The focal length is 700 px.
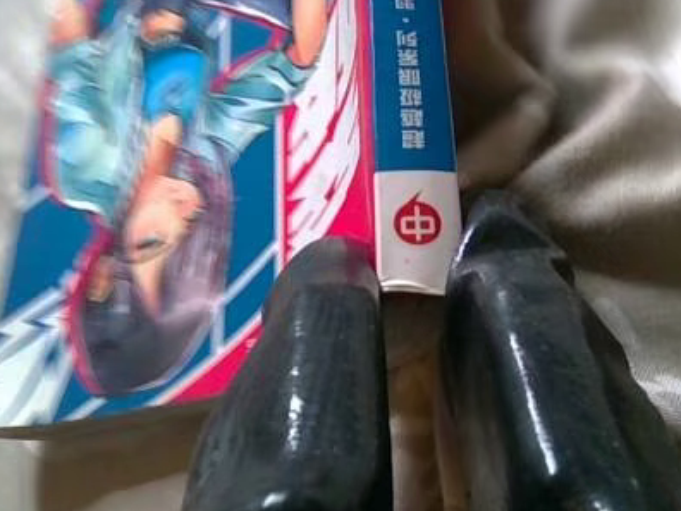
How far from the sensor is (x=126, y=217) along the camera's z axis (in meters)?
0.181

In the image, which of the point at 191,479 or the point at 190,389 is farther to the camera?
the point at 190,389

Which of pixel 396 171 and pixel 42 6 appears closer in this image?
pixel 396 171

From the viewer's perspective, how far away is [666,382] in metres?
0.081

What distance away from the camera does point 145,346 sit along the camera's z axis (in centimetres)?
16.2

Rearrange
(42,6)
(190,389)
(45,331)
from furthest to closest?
(42,6), (45,331), (190,389)

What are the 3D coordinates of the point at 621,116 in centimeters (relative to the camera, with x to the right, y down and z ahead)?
(3.9, -2.0, 9.2)

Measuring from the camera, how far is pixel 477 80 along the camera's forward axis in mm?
107

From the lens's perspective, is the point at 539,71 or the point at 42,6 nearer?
the point at 539,71

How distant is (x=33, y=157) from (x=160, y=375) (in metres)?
0.099

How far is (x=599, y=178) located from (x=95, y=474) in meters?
0.133

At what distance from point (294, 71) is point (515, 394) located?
109mm

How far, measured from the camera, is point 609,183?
90mm

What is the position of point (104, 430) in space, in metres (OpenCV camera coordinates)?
(-0.057, 0.043, 0.172)

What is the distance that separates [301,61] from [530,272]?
0.301ft

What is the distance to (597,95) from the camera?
96 millimetres

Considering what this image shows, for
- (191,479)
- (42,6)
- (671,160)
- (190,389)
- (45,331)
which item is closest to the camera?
(191,479)

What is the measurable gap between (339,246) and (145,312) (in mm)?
87

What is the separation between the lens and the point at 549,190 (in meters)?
0.093

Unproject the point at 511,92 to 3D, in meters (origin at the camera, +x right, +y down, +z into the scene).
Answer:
(0.026, -0.025, 0.103)

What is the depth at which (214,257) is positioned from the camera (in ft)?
0.517

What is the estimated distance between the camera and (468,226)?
0.096 m

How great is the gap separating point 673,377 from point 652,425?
0.012 metres
